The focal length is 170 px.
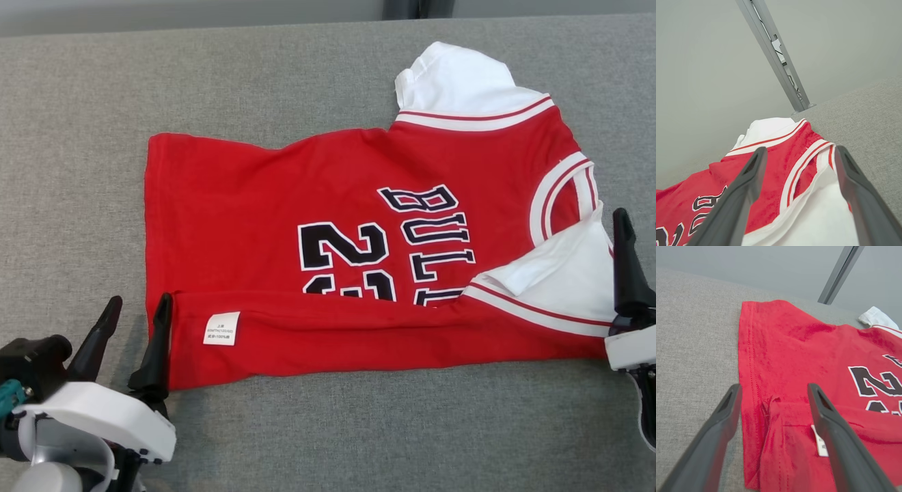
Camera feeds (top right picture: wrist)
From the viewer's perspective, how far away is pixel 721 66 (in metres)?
0.62

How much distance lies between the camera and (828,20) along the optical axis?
1.682ft

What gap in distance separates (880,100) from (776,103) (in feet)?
1.47

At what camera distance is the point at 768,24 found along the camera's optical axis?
54.4cm

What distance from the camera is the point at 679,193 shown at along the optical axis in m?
0.28

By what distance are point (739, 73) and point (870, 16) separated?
1.472 ft

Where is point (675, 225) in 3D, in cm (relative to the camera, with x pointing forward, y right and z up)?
(22.5, -13.7, -13.5)

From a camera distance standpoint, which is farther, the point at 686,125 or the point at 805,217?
the point at 686,125

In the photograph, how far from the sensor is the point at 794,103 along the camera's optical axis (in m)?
0.66

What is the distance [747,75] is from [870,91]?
17.46 inches

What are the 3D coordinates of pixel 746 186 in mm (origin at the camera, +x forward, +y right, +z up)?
(80, -15, -30)

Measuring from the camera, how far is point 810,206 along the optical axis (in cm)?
14.2

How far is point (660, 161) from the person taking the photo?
87.1cm

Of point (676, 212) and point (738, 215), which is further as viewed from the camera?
point (676, 212)

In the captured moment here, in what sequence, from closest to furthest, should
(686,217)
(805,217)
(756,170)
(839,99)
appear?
1. (756,170)
2. (805,217)
3. (686,217)
4. (839,99)

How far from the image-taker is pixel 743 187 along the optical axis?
0.08 m

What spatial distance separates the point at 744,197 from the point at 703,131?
0.75 m

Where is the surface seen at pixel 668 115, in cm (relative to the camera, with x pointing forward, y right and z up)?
(73.3, -44.4, 3.0)

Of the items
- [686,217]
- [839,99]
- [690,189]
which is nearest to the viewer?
[686,217]

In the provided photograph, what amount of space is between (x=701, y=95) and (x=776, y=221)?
2.100ft

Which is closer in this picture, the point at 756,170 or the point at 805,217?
the point at 756,170

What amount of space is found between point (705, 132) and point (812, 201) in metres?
0.70

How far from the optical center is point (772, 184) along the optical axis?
0.649ft
